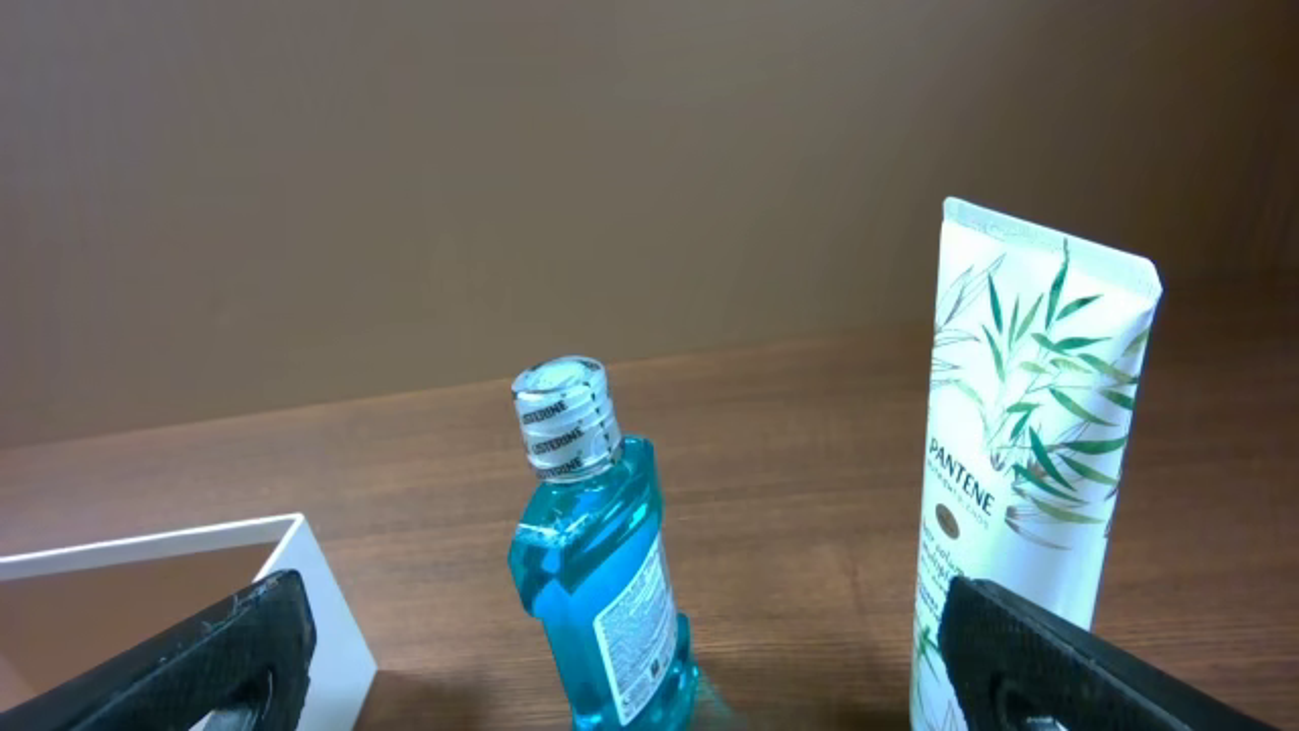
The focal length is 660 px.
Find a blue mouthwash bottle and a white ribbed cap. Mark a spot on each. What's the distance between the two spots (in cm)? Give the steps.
Blue mouthwash bottle: at (589, 561), depth ≈ 21.1 cm
White ribbed cap: at (561, 386), depth ≈ 20.6 cm
Gap in the image plane ≈ 5.7 cm
Depth gap = 21.1 − 20.6 = 0.5 cm
Total distance = √(gap in the image plane² + depth gap²) = √(5.7² + 0.5²) = 5.7 cm
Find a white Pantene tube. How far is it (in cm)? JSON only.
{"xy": [1044, 307], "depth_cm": 15.0}
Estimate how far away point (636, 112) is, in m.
0.533
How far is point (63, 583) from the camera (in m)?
0.304
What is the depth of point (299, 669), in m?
0.091
